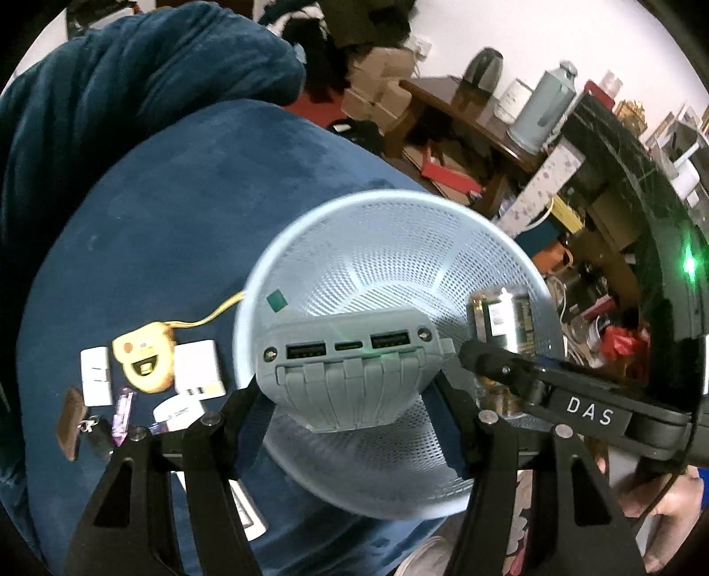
Of the grey-blue power bank at (350,372) and the round blue velvet cushion at (177,200), the lower depth value goes to the grey-blue power bank.
The distance between the lens and the jar at (505,315) is 146 mm.
Relative to the camera, the pale blue perforated basket at (399,248) sits at a depth of 270 mm.
In camera coordinates, the spot at pixel (430,303) has a depth of 274 mm.
The depth of the yellow tape measure at (144,363) is 197 mm.
The vector from the remote at (244,510) to the grey-blue power bank at (350,372) has a length of 196 mm.
A string stretched from the spot at pixel (224,77) to the round blue velvet cushion at (177,200) would measure 308 mm.
